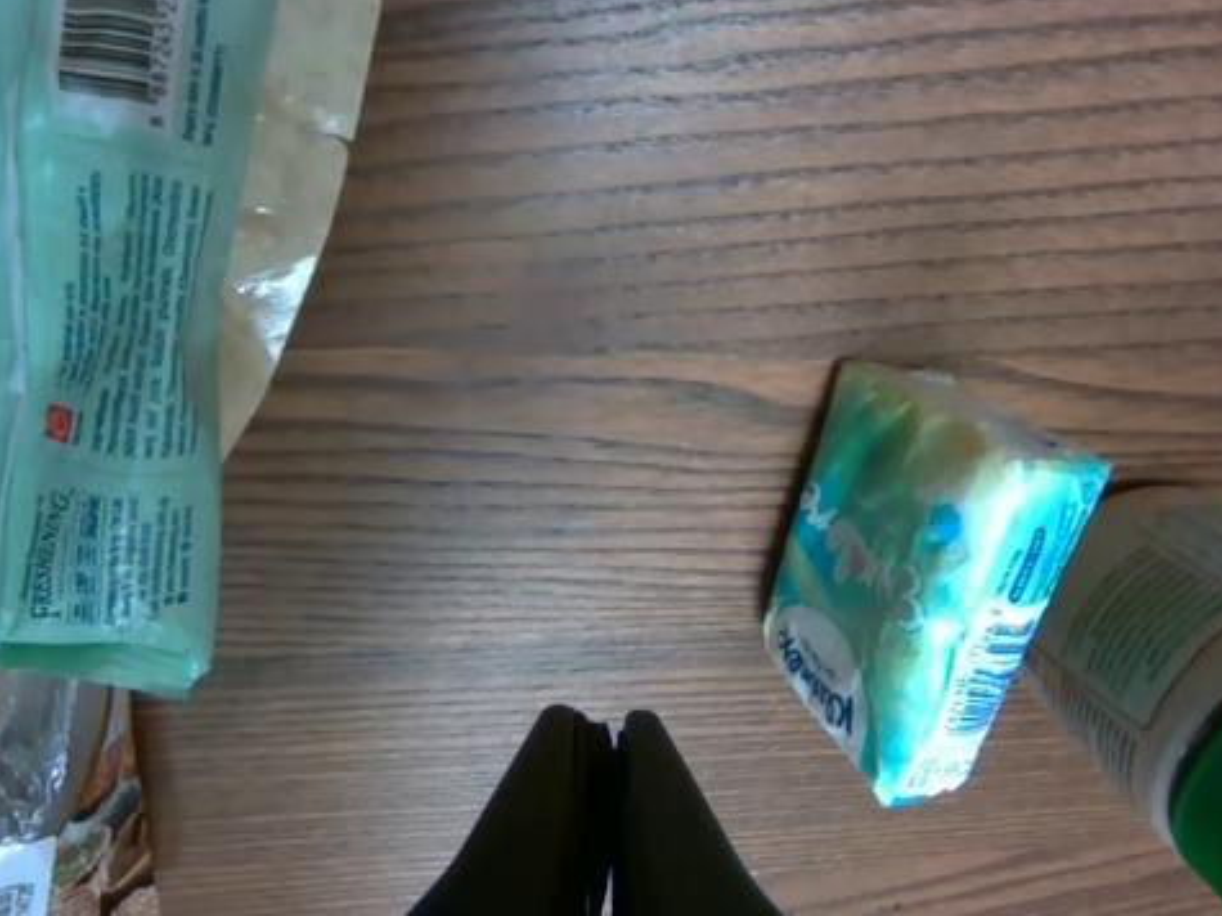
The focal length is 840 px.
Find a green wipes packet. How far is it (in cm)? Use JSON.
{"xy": [950, 495], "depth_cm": 14.4}
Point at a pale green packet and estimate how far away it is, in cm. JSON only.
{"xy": [14, 127], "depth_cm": 11.2}
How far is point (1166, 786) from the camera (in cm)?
16.3
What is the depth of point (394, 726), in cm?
20.4
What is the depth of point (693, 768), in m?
0.225
